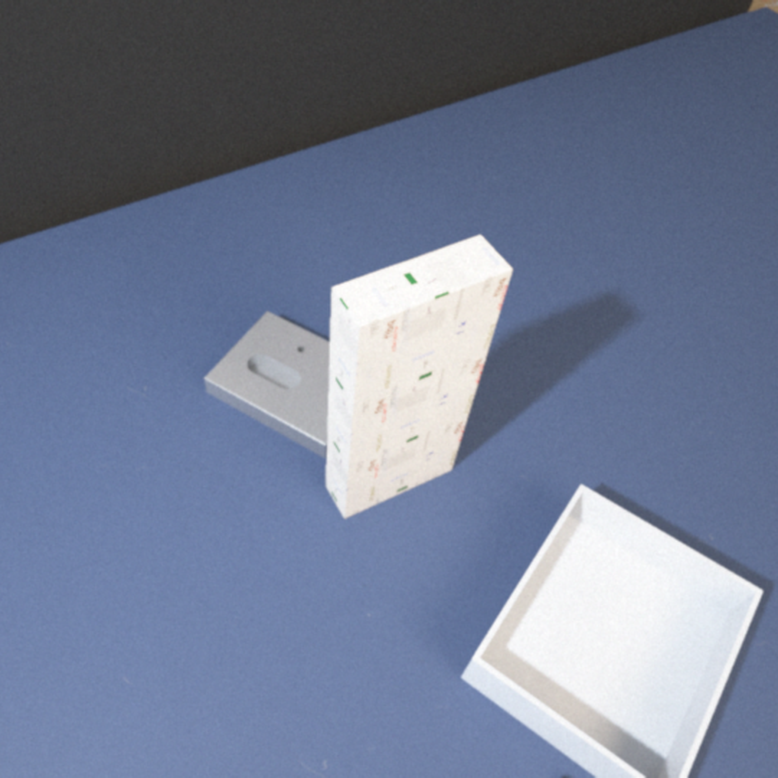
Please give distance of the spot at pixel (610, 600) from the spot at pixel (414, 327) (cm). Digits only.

21.5

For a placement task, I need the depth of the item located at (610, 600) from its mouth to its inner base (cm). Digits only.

3.2

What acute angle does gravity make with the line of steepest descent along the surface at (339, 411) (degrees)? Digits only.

0

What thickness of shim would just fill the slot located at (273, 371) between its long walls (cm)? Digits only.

1.8

